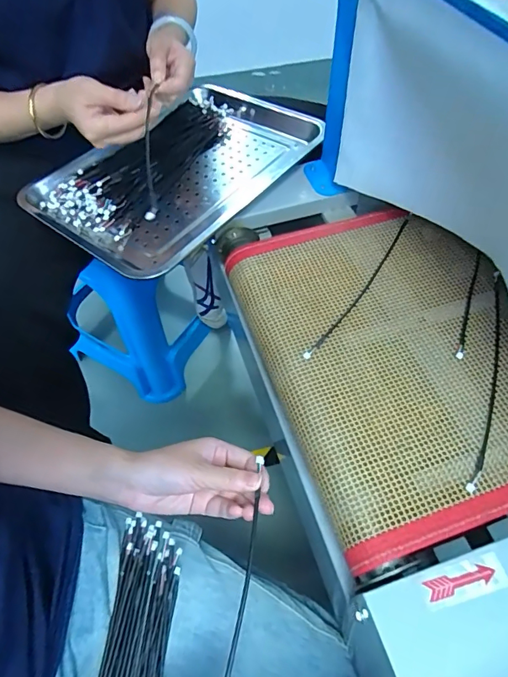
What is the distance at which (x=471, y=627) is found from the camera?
329mm

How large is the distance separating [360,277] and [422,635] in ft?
1.212

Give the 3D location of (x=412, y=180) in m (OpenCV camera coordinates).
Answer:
(0.180, -0.180, 0.498)

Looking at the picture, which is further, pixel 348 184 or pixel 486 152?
pixel 348 184

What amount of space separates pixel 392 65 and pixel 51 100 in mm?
419

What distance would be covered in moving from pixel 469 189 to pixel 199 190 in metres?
0.356

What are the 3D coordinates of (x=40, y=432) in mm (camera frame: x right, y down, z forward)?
(-187, 82, 384)

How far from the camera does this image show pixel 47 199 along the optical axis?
63.3 centimetres

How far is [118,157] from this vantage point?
2.056ft

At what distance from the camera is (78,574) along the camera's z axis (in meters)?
0.406

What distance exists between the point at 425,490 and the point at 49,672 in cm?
34.7

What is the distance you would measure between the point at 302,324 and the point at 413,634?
304mm

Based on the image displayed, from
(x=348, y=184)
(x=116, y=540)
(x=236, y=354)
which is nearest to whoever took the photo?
(x=116, y=540)

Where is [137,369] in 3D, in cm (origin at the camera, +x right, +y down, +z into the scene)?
(-27.5, 7.2, 103.5)

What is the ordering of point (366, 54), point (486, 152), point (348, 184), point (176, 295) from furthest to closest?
point (176, 295) > point (348, 184) > point (366, 54) > point (486, 152)

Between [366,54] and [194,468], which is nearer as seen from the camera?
[194,468]

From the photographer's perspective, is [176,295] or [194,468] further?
[176,295]

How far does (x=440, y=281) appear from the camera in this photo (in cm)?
53.3

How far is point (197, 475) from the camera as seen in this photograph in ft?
1.149

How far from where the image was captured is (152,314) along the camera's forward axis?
952 millimetres

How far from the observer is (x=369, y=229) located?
591 millimetres

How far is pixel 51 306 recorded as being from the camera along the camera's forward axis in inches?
22.54

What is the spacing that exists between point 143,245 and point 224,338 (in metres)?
0.661
